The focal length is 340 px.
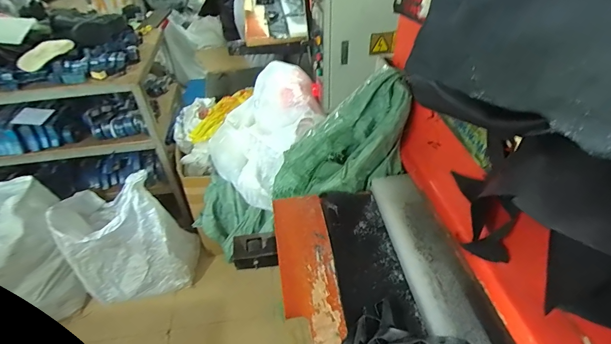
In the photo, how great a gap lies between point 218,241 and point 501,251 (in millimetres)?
1196

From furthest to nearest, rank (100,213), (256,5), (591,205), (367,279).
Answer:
(256,5) > (100,213) > (367,279) > (591,205)

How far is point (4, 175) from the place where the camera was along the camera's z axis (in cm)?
132.1

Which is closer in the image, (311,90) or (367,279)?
(367,279)

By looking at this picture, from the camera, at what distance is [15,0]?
1.665 metres

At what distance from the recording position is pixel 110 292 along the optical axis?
142.7 cm

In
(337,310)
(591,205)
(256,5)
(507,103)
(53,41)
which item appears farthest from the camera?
(256,5)

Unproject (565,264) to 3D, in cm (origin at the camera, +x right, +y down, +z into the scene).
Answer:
(25.3, 9.0, 32.7)

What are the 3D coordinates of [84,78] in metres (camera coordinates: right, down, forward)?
(-0.698, -0.296, 1.062)

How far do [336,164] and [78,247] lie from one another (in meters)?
1.156

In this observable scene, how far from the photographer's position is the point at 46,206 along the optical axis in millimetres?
1253

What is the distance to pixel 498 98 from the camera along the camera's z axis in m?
0.356

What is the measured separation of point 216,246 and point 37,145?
2.881 feet

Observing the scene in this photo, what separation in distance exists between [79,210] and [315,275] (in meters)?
1.154

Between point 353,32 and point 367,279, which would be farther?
point 353,32

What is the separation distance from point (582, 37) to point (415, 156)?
1.254ft

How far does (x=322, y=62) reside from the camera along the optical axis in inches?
47.66

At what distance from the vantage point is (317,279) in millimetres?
641

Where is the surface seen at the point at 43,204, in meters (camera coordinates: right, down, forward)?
(-0.973, 0.121, 1.247)

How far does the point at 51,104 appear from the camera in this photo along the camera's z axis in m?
1.169

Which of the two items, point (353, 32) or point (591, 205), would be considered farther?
point (353, 32)

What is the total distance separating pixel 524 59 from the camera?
39.5cm

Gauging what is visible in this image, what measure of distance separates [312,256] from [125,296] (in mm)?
1181
